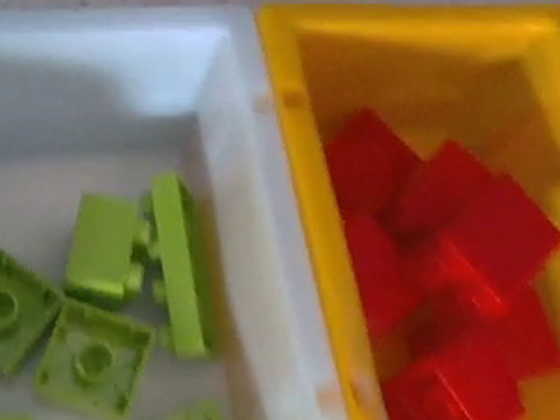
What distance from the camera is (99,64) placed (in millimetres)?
225

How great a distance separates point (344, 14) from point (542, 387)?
161 mm

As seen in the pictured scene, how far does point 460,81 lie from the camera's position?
0.291m

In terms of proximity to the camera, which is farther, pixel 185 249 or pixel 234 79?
pixel 185 249

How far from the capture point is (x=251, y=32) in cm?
22.8

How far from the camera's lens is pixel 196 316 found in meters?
0.237

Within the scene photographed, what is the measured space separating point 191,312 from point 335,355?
60mm

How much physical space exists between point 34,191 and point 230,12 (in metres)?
0.100

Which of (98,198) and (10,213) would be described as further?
(10,213)

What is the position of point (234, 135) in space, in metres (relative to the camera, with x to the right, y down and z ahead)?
(-0.014, -0.023, 0.226)

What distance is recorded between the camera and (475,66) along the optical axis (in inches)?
11.10

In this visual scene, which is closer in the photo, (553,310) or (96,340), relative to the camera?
(96,340)

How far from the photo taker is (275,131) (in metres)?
0.218

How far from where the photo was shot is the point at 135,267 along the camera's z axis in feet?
0.785

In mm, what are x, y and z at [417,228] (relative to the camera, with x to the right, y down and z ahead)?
(50, 7, 271)

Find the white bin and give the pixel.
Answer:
(17, 32)

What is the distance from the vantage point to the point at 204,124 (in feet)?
0.827

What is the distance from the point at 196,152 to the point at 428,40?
89 mm
